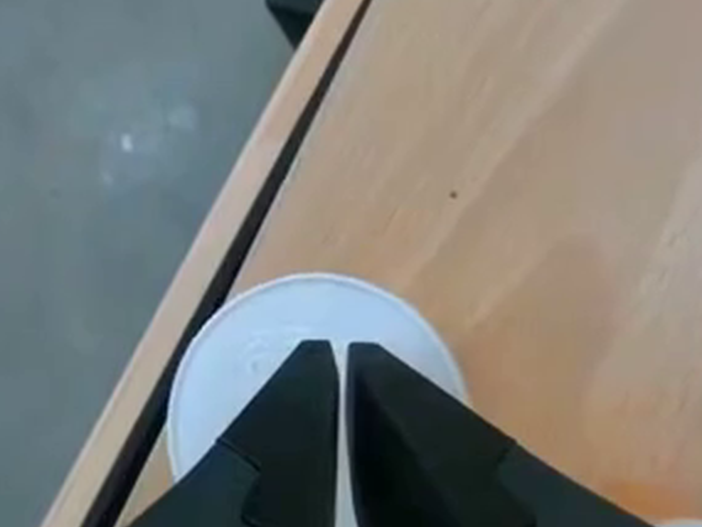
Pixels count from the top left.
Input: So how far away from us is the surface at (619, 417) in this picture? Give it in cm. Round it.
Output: 17 cm
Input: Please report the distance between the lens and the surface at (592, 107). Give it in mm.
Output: 175 mm
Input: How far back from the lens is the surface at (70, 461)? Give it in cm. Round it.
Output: 112 cm
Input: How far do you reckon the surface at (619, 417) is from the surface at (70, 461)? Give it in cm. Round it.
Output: 109 cm
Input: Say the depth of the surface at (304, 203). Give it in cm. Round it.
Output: 18 cm
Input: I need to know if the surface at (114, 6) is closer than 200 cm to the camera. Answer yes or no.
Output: Yes
